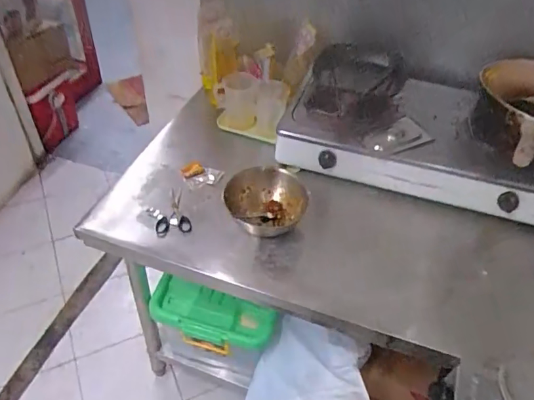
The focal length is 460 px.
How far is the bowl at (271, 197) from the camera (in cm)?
105.2
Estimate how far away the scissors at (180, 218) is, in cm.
107.3
